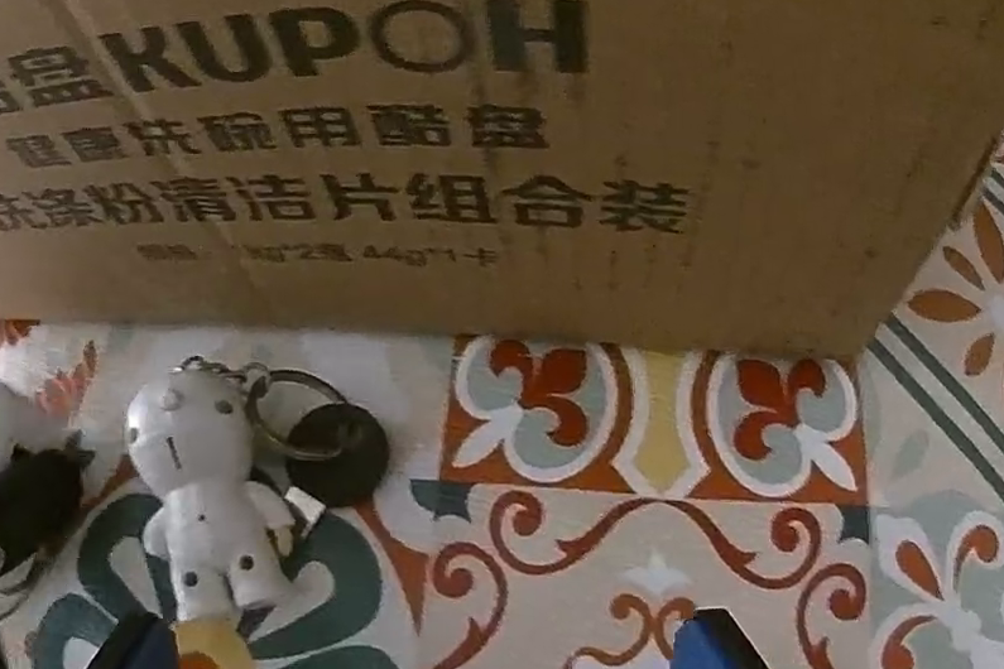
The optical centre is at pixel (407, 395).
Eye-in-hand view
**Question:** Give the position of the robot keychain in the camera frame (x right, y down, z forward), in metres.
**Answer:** (-0.038, 0.022, 0.145)

